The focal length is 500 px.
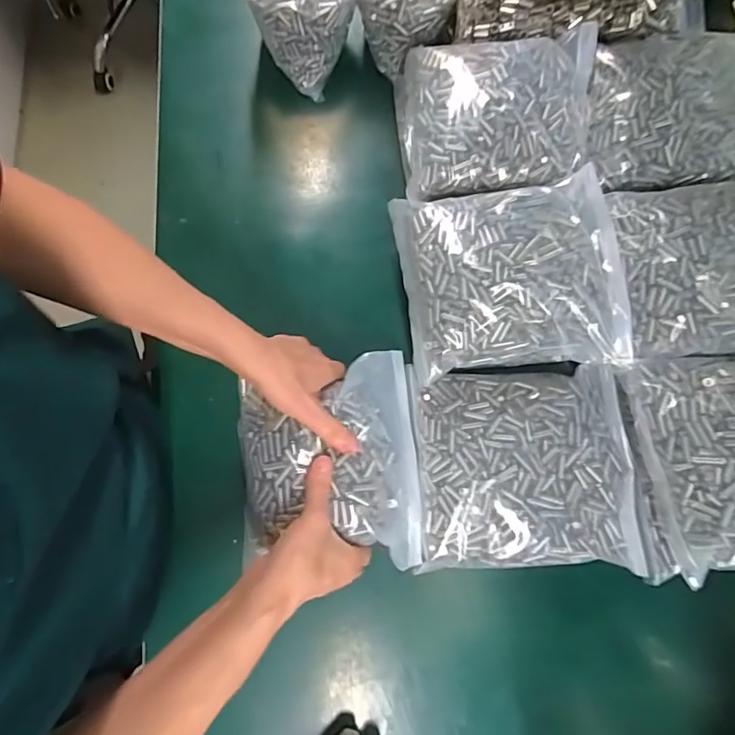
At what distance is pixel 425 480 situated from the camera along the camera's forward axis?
1.571ft

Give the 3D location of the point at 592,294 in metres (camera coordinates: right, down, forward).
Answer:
(0.202, -0.070, 0.470)

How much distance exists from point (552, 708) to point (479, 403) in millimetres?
273

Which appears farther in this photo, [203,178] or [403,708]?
[203,178]

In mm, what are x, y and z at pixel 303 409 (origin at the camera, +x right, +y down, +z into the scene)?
(-55, 31, 414)

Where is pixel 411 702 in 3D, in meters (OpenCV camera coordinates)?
(0.035, 0.289, 0.481)

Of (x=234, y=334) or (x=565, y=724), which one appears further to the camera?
(x=565, y=724)

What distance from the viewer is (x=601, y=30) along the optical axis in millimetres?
503

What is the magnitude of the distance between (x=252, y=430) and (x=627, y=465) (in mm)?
344

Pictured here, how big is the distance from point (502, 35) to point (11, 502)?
1.896 feet

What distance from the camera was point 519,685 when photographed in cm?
50.0

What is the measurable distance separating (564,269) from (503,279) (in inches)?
2.31

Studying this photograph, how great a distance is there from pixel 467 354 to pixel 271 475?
203 mm

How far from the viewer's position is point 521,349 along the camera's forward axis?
463mm

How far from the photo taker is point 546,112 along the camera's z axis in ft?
1.550

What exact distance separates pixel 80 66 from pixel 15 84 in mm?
197

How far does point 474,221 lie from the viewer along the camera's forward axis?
0.456 meters

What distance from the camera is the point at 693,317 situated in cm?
44.6

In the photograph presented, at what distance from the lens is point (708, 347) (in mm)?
459

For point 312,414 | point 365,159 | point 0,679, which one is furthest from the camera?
point 365,159

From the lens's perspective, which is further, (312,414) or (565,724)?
(565,724)

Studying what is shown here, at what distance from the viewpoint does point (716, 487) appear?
428 millimetres

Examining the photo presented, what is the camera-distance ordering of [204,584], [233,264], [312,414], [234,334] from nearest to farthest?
[234,334], [312,414], [204,584], [233,264]
